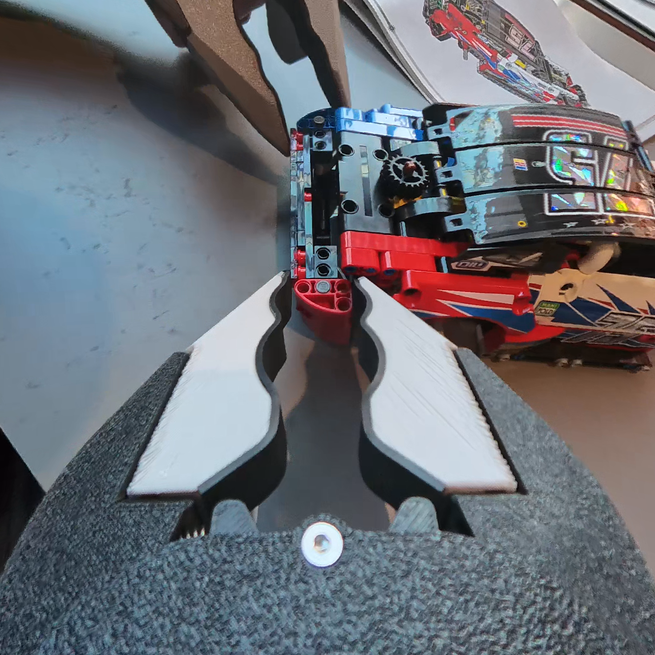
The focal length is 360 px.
What distance separates the point at <387, 515> from the camera? 0.153m from the camera.
The point at <274, 33> to the point at <219, 82>, how far? Just about 0.072m.
Checking: how far is the point at <219, 82> from my camera right now? Looks like 0.163m.
How far would I have to move to get from the point at <387, 515> to the point at <579, 225> in a straight line? Straight line: 0.138m.
Need depth of the point at <274, 33> from the camera. It's about 0.203m away.
Estimate depth: the point at <143, 453>. Maybe 0.069m.
Along the viewing direction, how far away is the point at <204, 0>? The point at <204, 0> sits about 0.147m away.
What is the true 3D distance from the point at <204, 0> to the point at <143, 453>? Best guess: 0.183m.
